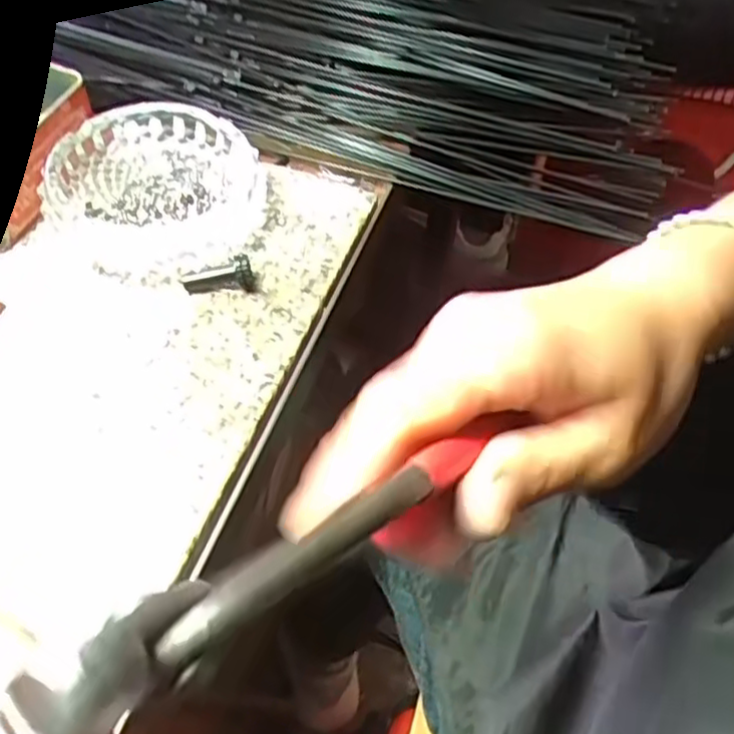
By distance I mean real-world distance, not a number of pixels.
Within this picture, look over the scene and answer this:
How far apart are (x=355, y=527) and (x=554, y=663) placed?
0.28 m

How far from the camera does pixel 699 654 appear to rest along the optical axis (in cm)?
24.9

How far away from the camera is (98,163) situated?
43.8 cm

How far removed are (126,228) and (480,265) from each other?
2.884 feet

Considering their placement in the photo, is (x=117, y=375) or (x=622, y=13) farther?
(x=622, y=13)

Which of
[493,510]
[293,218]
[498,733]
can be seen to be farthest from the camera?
[293,218]

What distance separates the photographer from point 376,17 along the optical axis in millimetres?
507

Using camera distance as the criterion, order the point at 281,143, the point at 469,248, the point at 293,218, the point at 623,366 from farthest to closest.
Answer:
the point at 469,248, the point at 281,143, the point at 293,218, the point at 623,366

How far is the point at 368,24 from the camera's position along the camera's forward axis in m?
0.51

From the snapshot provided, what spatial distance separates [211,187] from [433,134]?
0.16 meters

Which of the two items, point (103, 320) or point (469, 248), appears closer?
point (103, 320)

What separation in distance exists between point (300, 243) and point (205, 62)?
17.3 centimetres

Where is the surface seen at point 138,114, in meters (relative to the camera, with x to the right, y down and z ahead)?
(-0.143, -0.158, 0.450)

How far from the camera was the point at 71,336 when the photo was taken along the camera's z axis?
1.268 feet

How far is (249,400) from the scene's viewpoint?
0.36 metres

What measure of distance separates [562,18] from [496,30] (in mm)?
49

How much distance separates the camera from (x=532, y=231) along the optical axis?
1122mm

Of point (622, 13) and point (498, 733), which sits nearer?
point (498, 733)

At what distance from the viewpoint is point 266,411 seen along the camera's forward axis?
36.1 centimetres

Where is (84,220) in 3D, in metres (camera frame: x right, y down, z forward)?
(-0.162, -0.084, 0.412)

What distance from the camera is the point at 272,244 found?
1.406ft

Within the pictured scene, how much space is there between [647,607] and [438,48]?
0.39 m

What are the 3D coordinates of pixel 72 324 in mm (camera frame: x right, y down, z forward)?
(-159, -23, 389)
